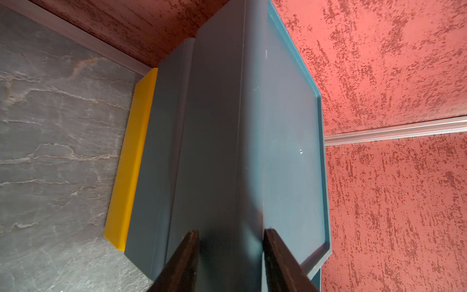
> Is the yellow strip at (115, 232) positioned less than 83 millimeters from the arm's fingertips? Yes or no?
no
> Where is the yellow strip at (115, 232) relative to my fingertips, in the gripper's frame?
125 millimeters left / 71 millimeters down / 56 millimeters forward
